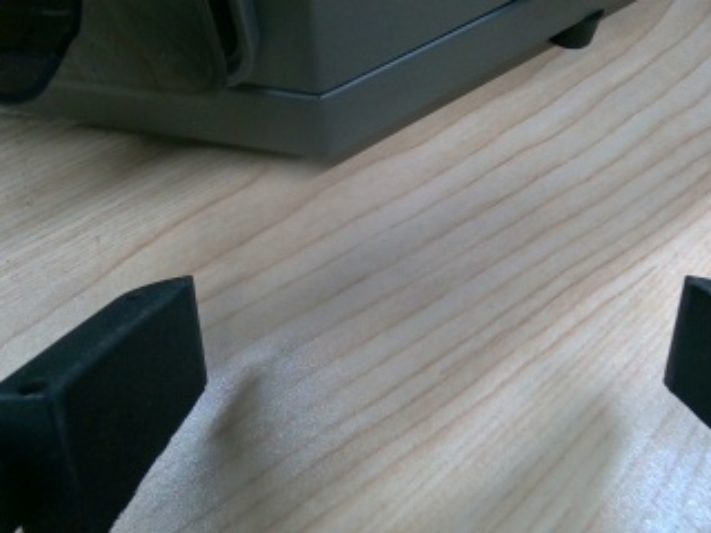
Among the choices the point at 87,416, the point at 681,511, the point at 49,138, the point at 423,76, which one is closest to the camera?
the point at 87,416

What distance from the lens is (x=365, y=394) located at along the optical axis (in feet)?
0.385

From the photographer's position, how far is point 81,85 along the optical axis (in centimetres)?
13.2

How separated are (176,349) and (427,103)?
10.8 centimetres

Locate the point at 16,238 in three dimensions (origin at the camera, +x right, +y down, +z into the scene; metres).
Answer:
(-0.096, -0.008, 0.143)

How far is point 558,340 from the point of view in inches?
4.86

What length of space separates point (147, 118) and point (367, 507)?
0.398 ft

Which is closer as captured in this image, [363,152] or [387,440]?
[387,440]

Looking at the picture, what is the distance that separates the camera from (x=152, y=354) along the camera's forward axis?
0.076 meters

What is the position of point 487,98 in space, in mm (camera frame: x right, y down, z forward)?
(48, -60, 170)

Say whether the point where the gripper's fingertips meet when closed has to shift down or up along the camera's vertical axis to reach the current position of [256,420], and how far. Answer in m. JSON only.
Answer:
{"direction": "down", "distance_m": 0.029}

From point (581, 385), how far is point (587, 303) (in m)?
0.024

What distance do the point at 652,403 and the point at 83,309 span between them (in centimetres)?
14.7

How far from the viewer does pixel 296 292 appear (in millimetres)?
132

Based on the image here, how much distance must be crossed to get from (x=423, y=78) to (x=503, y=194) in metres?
0.043

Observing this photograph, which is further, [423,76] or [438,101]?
[438,101]

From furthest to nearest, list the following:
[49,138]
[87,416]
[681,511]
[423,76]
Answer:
[49,138] → [423,76] → [681,511] → [87,416]

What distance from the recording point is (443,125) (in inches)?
6.44

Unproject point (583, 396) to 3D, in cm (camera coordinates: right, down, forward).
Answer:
(5.7, 3.2, 11.6)

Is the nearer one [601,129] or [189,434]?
[189,434]

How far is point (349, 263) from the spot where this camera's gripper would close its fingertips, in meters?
0.031

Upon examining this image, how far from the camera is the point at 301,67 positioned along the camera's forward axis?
4.52 inches

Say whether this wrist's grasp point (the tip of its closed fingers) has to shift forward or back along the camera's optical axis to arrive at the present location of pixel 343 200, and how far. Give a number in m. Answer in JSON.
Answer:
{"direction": "forward", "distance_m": 0.035}

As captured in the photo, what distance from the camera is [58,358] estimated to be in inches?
2.51

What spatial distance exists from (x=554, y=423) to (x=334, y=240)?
7.5 centimetres

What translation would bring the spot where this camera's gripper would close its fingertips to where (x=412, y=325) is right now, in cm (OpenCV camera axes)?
(-0.1, 0.8, 1.4)

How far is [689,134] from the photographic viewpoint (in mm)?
161
